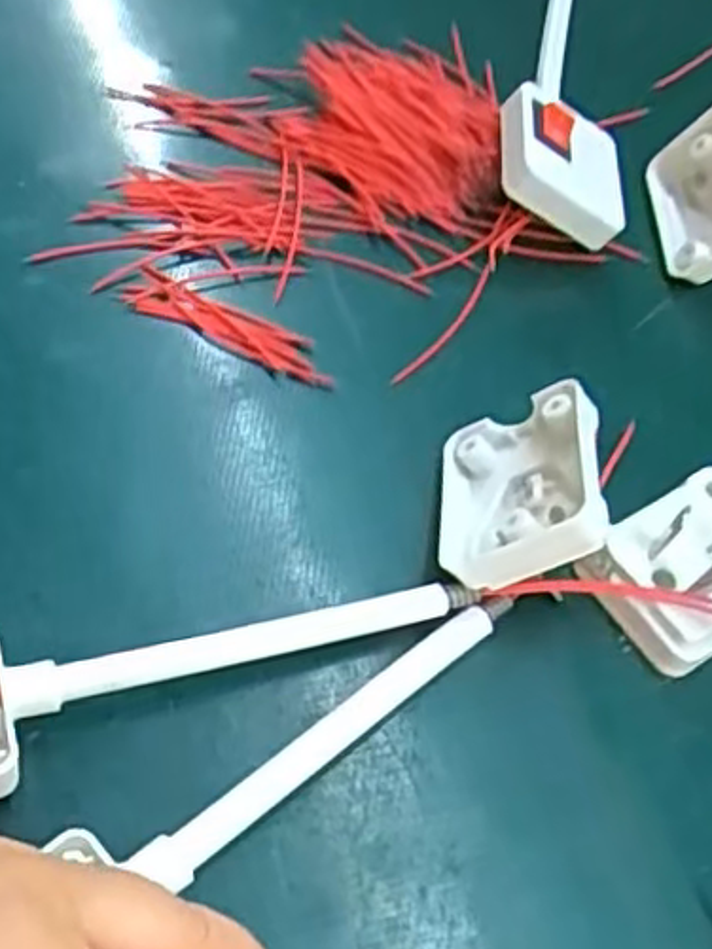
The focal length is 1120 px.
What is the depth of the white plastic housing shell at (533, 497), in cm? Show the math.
Edges: (542, 389), (541, 576)
Real span ≈ 4.5 cm
Span in the image = √((542 − 541)² + (576 − 389)²) = 187 px
Distance = focal length × real span ÷ span in the image = 1120 × 4.5 ÷ 187 = 27.0 cm
